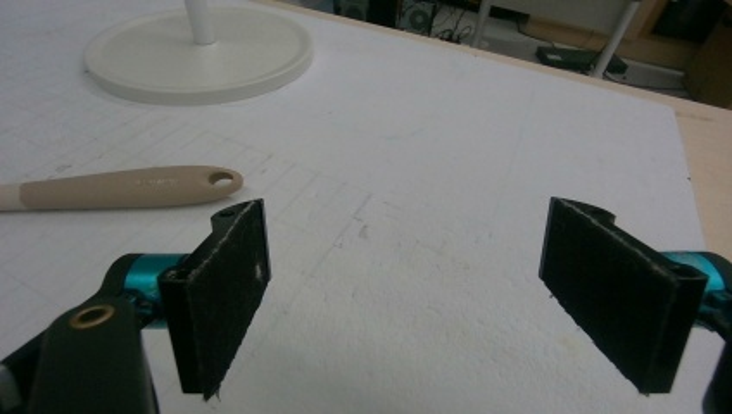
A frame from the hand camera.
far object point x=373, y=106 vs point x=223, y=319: point x=373, y=106
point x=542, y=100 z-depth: 0.342 metres
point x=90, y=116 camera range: 0.283 metres
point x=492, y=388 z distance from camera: 0.156 metres
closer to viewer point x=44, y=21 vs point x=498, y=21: point x=44, y=21
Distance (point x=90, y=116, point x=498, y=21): 2.671 metres
